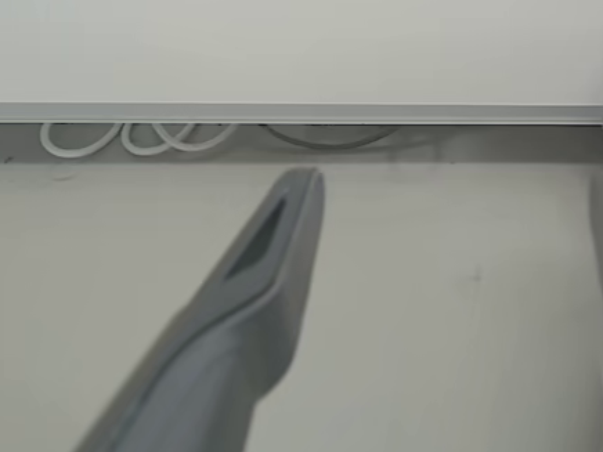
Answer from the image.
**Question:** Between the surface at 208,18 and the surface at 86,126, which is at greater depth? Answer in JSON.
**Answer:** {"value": "surface at 86,126"}

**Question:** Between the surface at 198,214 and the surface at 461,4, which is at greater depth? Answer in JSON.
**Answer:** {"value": "surface at 198,214"}

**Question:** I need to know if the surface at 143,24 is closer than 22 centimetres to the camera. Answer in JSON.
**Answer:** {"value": false}

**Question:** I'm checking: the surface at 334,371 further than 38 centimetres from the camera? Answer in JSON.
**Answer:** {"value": true}

